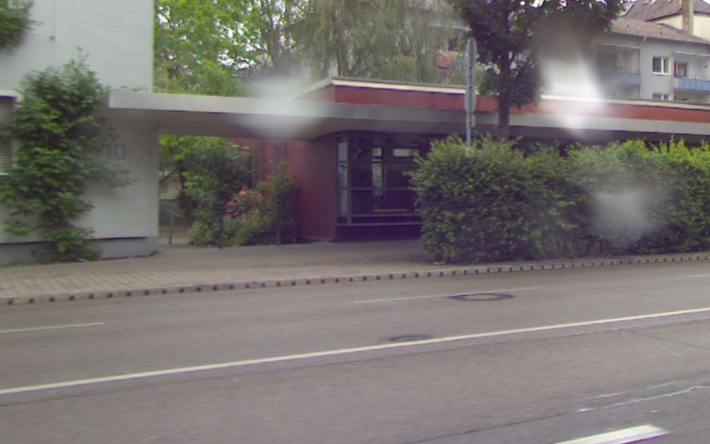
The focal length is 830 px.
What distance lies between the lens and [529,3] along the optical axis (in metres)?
17.9

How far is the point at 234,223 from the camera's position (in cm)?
2259

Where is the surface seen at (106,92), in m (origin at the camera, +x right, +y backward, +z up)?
(-4.47, -15.65, 2.28)

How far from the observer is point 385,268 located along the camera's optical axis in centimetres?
1428

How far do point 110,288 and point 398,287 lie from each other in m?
4.15

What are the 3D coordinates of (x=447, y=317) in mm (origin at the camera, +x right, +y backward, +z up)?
(975, -8650, -948)

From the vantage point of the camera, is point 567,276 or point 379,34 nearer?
point 567,276

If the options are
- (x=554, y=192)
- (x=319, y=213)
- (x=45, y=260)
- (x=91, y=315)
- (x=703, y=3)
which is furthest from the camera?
(x=703, y=3)

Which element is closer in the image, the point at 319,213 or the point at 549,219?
the point at 549,219

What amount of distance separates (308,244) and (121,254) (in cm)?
382

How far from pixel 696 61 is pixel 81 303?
62.9 meters

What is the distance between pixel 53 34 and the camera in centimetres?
1636

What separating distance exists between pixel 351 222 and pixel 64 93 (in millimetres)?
7249

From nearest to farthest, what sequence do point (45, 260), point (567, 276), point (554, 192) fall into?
point (567, 276), point (45, 260), point (554, 192)

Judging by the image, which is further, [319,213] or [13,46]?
[319,213]

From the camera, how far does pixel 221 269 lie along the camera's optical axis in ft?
46.0

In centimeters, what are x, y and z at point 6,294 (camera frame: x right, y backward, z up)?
(-461, -1181, -91)

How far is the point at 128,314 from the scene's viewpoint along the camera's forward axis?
9.87m

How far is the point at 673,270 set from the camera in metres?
13.0

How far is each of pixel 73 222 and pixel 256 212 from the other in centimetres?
667

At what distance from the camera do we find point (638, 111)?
23893 millimetres

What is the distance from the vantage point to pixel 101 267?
571 inches

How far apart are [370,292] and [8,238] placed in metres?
8.23
